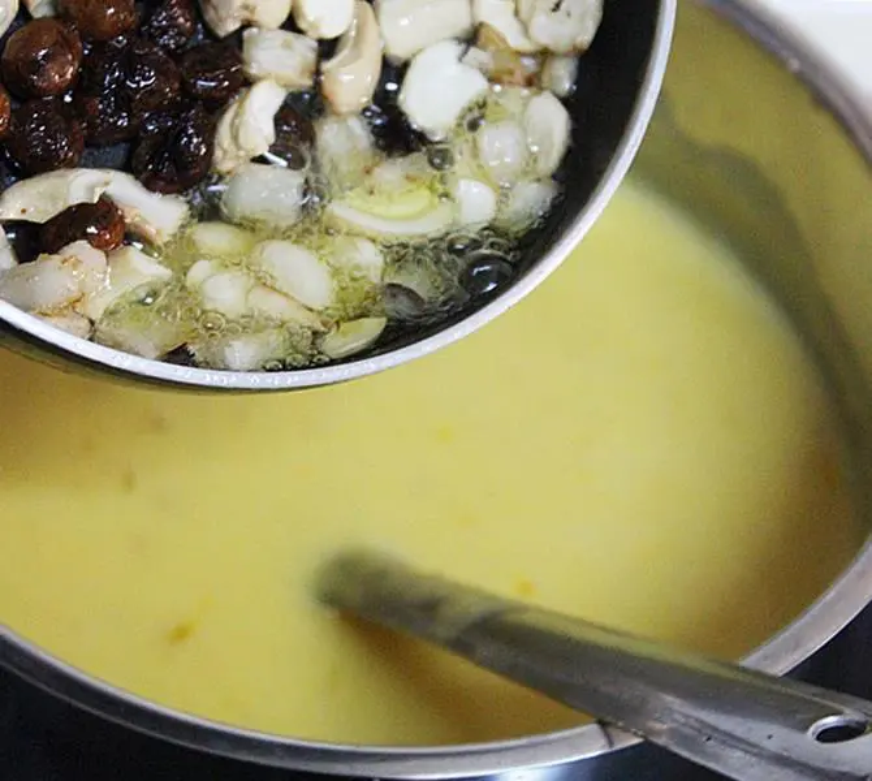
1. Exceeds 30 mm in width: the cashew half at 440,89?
Nope
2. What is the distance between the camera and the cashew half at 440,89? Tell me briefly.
Depth: 277 mm.
